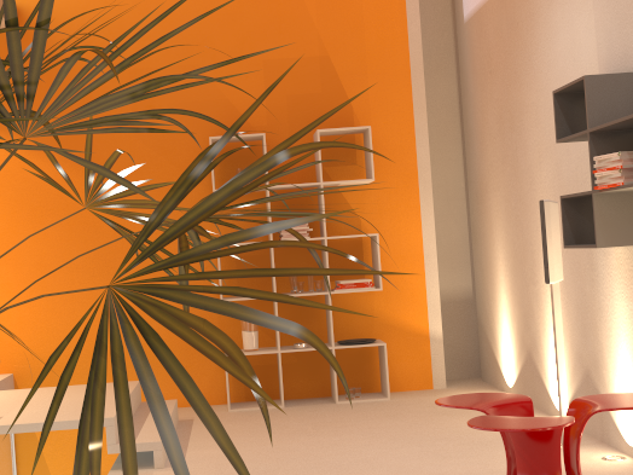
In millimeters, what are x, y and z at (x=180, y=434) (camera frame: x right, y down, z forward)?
(-880, 1275, 6887)

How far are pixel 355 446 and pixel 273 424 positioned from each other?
3.47 ft

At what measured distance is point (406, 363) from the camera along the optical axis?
27.0ft

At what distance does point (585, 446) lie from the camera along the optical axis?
575cm

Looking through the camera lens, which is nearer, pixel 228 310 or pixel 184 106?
pixel 228 310

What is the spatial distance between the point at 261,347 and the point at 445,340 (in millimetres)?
1585

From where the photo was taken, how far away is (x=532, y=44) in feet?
21.7

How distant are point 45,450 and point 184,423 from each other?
1.38 m

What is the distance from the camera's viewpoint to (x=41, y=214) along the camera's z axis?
26.4 ft

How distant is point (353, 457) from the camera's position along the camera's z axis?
582 cm

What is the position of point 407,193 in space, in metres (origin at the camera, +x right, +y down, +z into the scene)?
(0.69, -0.33, 8.26)

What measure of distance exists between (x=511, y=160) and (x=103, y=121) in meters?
5.03

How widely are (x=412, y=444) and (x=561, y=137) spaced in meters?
1.92

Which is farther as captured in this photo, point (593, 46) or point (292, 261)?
point (292, 261)

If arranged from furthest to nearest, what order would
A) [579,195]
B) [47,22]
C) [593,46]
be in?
[593,46]
[579,195]
[47,22]

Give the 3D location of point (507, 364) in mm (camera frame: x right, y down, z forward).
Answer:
(1361, 905, 7739)

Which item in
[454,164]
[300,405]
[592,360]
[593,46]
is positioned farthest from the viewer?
[454,164]

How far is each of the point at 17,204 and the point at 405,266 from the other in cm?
300

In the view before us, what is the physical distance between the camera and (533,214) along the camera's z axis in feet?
22.4

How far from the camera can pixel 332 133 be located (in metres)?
8.04

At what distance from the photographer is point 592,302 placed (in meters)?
5.85

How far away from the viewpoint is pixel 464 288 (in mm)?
8792

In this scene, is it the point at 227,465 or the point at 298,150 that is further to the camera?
the point at 227,465
